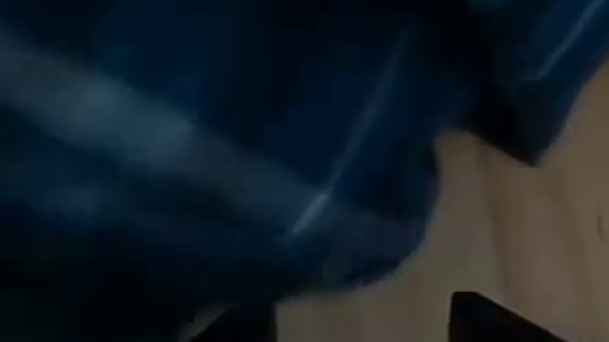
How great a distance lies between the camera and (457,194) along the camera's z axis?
0.198 m

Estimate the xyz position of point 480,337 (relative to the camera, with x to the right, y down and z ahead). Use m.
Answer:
(0.026, 0.024, 0.090)

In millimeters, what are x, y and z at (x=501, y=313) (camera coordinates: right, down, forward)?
(30, 22, 94)

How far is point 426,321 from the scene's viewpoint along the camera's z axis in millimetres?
179

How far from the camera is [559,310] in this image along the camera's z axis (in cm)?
19.3

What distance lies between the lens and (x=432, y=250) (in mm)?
189

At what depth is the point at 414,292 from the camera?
18.2 cm

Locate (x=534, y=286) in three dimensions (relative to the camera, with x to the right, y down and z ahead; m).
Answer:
(0.071, 0.036, 0.194)

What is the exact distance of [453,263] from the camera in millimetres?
189

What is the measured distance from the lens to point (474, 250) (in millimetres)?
192

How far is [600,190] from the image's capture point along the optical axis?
0.214m

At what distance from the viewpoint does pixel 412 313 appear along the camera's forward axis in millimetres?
179
